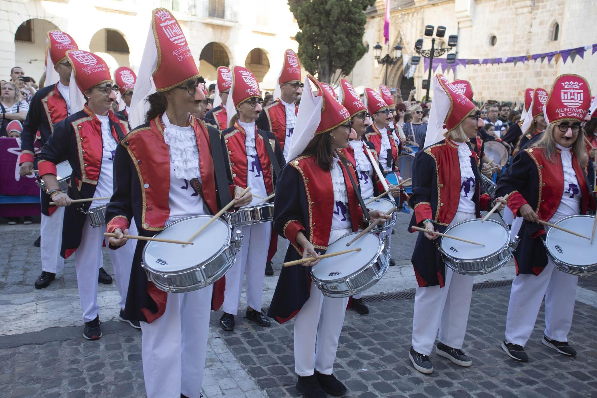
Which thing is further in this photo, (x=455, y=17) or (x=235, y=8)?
(x=235, y=8)

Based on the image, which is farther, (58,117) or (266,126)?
(266,126)

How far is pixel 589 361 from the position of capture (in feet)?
15.1

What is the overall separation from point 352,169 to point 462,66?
25.8 meters

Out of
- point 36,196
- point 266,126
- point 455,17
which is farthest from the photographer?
point 455,17

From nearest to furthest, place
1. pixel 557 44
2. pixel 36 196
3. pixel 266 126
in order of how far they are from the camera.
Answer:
pixel 266 126, pixel 36 196, pixel 557 44

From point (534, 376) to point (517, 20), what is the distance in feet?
78.5

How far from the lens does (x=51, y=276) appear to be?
19.5 feet

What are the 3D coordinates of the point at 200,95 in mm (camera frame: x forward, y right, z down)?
(3127, -605, -637)

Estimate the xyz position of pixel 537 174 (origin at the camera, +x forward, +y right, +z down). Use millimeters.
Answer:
(4516, 2139, -219)

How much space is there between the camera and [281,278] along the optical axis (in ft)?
12.0

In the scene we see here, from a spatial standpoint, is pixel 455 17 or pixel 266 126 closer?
pixel 266 126

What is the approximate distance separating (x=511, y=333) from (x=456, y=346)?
0.63 metres

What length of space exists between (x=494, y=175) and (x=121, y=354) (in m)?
11.0

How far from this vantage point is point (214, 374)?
4.02m

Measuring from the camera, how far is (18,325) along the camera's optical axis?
15.5ft

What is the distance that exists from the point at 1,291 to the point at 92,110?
8.05 ft

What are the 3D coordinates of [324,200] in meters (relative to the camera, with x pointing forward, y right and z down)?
(3.54, 0.18, 0.01)

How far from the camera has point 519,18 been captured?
79.2 feet

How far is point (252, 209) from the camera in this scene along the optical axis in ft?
15.0

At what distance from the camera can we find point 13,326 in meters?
4.71

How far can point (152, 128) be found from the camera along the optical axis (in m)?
3.16

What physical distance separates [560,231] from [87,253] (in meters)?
4.23
